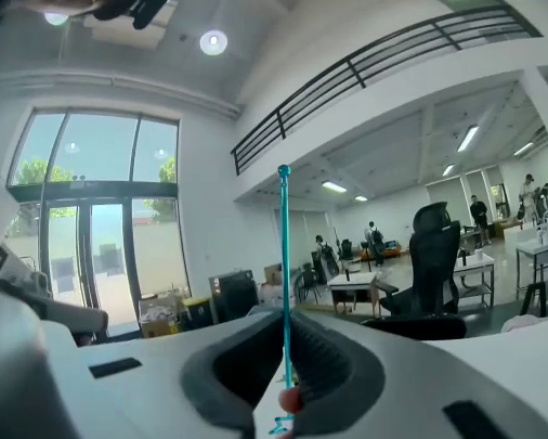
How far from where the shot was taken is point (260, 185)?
318.1cm

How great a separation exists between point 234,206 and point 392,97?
334.9 cm

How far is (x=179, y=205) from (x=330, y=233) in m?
4.877

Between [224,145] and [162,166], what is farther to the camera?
[224,145]

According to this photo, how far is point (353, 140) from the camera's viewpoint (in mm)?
2393

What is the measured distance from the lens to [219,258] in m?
3.113

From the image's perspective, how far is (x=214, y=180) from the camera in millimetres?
3459

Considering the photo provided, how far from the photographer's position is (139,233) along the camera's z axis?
2.581m

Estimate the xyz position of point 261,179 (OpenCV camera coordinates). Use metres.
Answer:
(-0.232, -0.738, 2.983)

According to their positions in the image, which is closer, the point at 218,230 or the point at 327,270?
the point at 218,230

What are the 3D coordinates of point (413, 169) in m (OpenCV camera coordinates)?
(3.797, -1.463, 3.552)

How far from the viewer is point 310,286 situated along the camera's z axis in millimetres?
3559

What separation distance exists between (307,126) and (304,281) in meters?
3.189

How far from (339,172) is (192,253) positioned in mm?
3427

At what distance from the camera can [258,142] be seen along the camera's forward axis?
3267 mm

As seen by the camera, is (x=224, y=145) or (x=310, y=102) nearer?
(x=310, y=102)

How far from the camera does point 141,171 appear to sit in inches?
108.40
